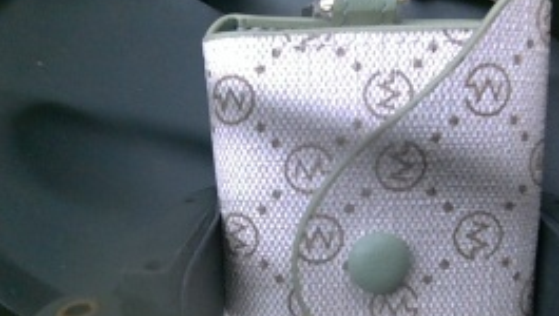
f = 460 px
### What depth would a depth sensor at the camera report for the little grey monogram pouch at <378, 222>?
7.5 centimeters.

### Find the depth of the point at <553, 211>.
8.6 centimeters.

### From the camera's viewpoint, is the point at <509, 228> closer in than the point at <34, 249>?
Yes.

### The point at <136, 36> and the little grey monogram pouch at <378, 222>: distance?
13.0 centimeters.

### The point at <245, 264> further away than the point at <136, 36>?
No.

